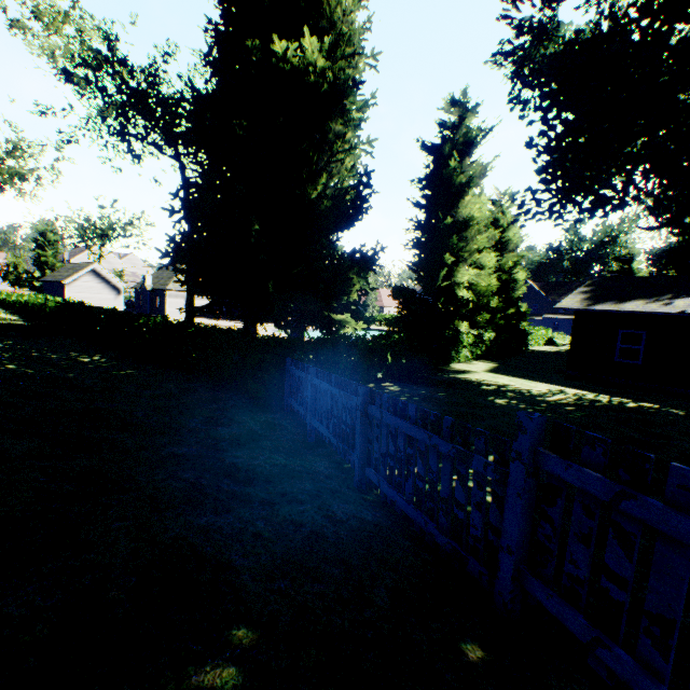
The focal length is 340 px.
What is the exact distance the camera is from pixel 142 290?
1811 inches

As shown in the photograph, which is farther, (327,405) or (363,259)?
(363,259)

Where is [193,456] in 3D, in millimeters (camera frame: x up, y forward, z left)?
(-1859, 5746, 2523)

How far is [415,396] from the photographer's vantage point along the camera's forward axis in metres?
11.8

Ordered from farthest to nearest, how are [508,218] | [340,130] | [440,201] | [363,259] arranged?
[508,218], [440,201], [363,259], [340,130]

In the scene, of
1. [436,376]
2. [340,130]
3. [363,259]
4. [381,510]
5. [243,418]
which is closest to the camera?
[381,510]

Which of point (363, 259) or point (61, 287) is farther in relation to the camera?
point (61, 287)

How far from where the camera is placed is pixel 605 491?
5.82ft

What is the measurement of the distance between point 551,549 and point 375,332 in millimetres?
46481

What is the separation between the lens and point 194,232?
20203mm

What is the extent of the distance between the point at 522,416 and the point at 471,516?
40.7 inches

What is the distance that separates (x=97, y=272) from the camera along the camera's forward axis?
121ft

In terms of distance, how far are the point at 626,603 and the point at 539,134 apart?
55.2 ft

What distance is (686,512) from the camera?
4.94ft

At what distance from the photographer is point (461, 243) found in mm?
21891

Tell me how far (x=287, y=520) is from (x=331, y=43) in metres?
24.4

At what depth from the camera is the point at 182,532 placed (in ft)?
9.27

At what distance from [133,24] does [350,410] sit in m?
23.0

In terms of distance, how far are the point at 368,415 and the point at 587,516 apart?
2883 mm

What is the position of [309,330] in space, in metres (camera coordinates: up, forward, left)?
(1.70, 40.22, 4.08)

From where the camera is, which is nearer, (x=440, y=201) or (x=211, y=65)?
(x=211, y=65)

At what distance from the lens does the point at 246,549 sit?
2.71 metres

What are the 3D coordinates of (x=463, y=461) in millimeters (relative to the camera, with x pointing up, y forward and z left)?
(-933, 2752, -942)
